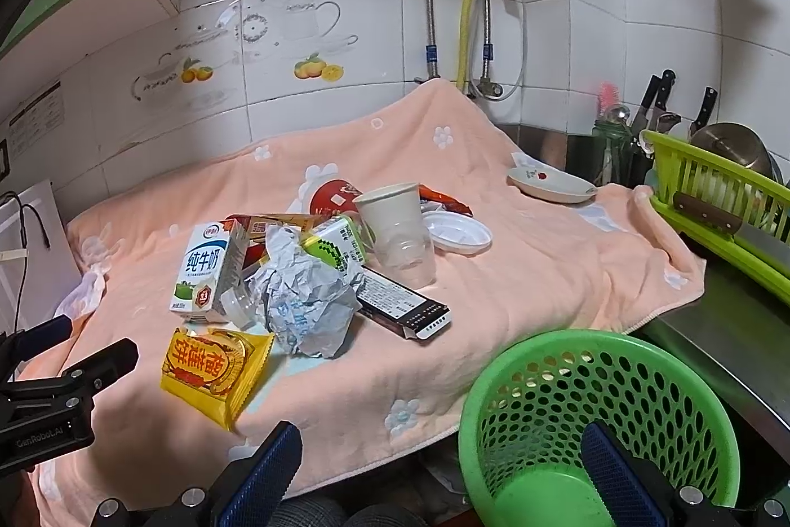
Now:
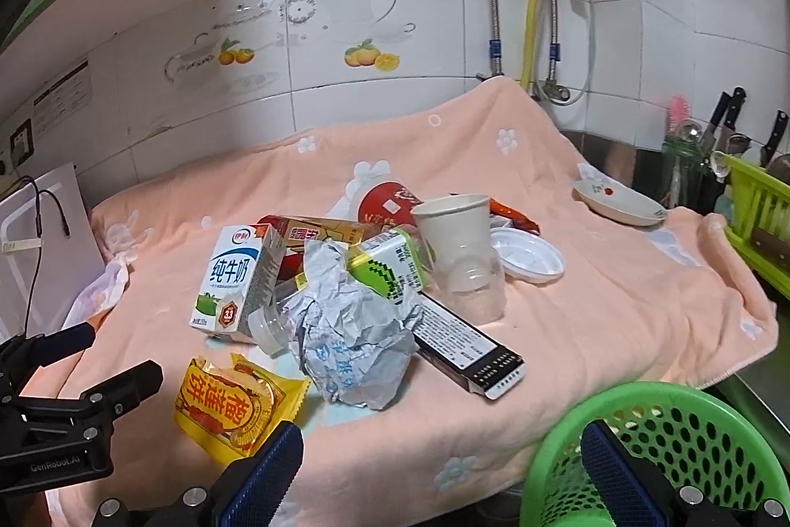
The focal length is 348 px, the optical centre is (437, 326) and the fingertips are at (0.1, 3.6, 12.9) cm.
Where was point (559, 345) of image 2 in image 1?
[483, 299]
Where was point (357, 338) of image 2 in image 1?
[309, 295]
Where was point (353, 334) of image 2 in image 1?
[305, 292]
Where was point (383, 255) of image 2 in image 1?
[330, 235]
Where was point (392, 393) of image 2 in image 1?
[340, 341]
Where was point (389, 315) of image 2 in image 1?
[335, 277]
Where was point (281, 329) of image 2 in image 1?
[249, 305]
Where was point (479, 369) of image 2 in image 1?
[411, 317]
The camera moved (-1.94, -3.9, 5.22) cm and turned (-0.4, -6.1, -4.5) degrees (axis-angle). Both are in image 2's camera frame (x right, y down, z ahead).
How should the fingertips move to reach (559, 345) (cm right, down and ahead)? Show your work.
Match in image 1: (483, 299)
Lens distortion: small
Corrected for the turn = (483, 299) rotated by (0.4, 6.1, 4.5) degrees = (524, 301)
Shift in y = 301 - 345 = -44 px
Pixels from centre = 301 - 326 = -25 px
Depth = (focal length * move down - pixels from centre * move ahead) / shift = (348 * (-3.9) - (-25) * 5.22) / (-44) = (-1357.2 - (-130.5)) / (-44) = -1226.7 / (-44) = 27.9 cm
Right of the camera: about 10.3 cm
Down from the camera: about 1.5 cm
From the fingertips = (right, down, depth) - fingertips = (10.3, 1.5, 27.9) - (0.1, 3.6, 12.9) = (10.2, -2.1, 15.0) cm
If I closed now, would that point be between the fingertips? no
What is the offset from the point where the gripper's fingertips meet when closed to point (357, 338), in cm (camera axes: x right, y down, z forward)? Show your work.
Match in image 1: (309, 295)
Lens distortion: small
Corrected for the turn = (309, 295) rotated by (0.4, 6.1, 4.5) degrees = (352, 285)
Shift in y = 285 - 338 = -53 px
Pixels from centre = 285 - 326 = -41 px
Depth = (focal length * move down - pixels from centre * move ahead) / shift = (348 * (-3.9) - (-41) * 5.22) / (-53) = (-1357.2 - (-214.02)) / (-53) = -1143.18 / (-53) = 21.6 cm
Right of the camera = (x - centre x) * depth / focal length = (357 - 437) * 21.6 / 348 = -5.0 cm
Down from the camera = (y - centre y) * depth / focal length = (338 - 326) * 21.6 / 348 = 0.7 cm
From the fingertips = (right, down, depth) - fingertips = (-5.0, 0.7, 21.6) - (0.1, 3.6, 12.9) = (-5.1, -2.9, 8.7) cm
If I closed now, would that point be between the fingertips? no
